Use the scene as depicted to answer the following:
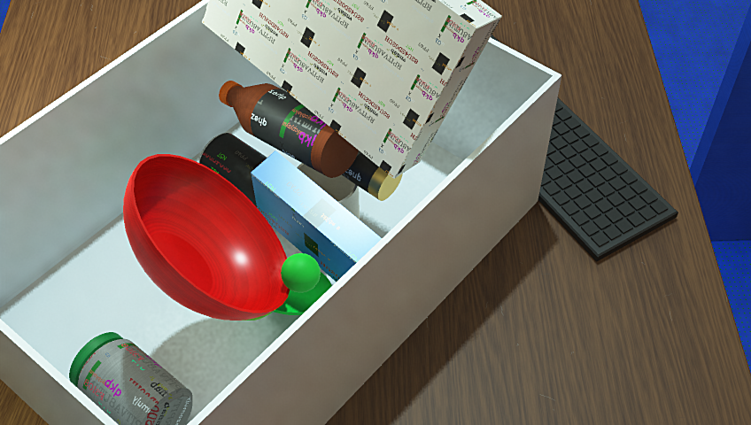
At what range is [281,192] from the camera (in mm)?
1047

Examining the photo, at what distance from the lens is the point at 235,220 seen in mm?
1052

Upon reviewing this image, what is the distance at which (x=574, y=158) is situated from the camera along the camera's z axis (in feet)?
4.18

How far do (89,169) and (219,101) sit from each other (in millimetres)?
208

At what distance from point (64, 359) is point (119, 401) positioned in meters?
0.14

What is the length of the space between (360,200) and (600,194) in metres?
0.30

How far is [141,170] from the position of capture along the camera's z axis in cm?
95.8

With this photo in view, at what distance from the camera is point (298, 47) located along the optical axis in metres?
1.05

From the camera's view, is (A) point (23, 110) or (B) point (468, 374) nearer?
(B) point (468, 374)

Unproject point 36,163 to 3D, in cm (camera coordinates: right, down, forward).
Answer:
(-37.4, -5.4, 107.7)

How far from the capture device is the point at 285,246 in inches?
47.47

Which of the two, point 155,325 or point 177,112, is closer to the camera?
point 155,325

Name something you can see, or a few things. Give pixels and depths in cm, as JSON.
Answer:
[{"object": "bottle", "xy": [289, 127], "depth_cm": 110.2}, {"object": "bowl", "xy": [203, 240], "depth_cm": 103.4}]

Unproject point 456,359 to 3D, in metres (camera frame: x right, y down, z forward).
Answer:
(0.092, 0.166, 1.108)

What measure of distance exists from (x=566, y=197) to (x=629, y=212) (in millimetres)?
79

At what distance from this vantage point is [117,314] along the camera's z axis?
1.15 metres

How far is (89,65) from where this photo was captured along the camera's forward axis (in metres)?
1.42
